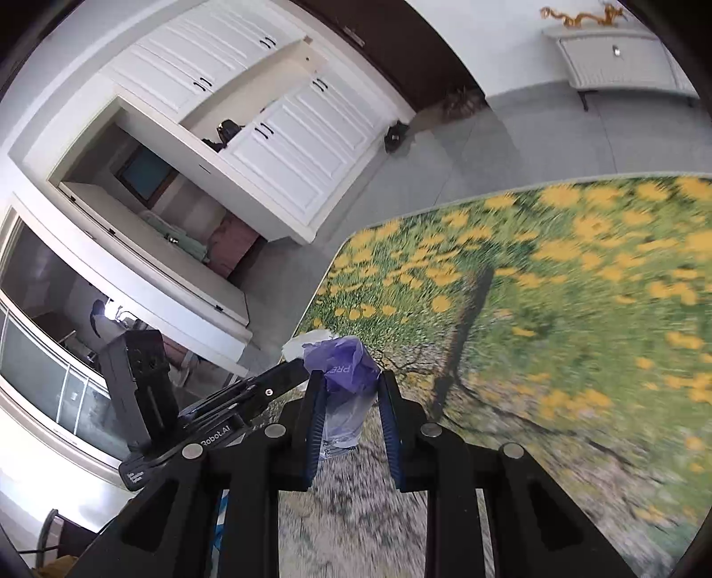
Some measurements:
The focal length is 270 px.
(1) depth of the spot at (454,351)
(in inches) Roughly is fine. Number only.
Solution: 6
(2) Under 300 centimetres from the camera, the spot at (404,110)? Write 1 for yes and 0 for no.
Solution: 1
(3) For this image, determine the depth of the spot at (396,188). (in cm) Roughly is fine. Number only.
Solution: 144
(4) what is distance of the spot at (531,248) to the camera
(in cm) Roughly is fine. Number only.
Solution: 15
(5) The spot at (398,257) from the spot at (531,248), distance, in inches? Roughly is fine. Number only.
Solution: 5
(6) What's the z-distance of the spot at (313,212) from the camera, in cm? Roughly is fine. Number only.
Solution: 188
